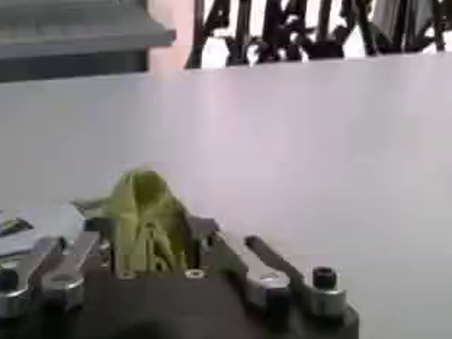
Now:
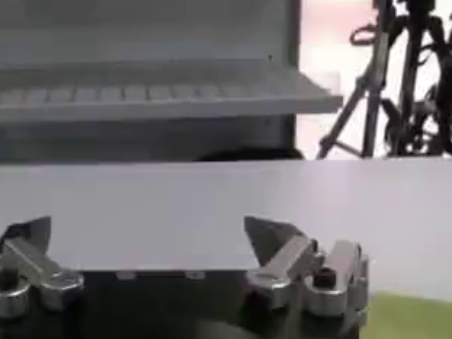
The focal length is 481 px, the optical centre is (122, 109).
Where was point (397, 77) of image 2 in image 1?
[234, 14]
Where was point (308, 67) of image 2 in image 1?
[156, 8]
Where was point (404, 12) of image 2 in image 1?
out of view
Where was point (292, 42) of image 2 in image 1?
out of view
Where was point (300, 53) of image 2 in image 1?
out of view
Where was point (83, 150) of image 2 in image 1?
out of view
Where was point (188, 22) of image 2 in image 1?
out of view
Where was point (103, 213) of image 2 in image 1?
out of view
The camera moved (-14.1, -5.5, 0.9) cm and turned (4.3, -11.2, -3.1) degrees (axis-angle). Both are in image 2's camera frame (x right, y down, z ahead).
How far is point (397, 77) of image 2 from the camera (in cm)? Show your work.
Match in image 1: (234, 14)
Lens distortion: small
Without the rotation = (234, 14) rotated by (-4.3, 11.2, 3.1) degrees = (342, 55)
Parallax in x = 342 − 397 = -55 px
Pixels from centre = 342 − 122 = 220 px
Depth = (focal length × move right − pixels from centre × move ahead) ÷ parallax = (481 × (-14.1) − 220 × 0.9) ÷ (-55) = (-6782.1 − 198) ÷ (-55) = -6980.1 ÷ (-55) = 126.9 cm
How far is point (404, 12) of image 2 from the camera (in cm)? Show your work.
Match in image 1: out of view, so can't triangulate
Depth by eye ≈ 117.4 cm
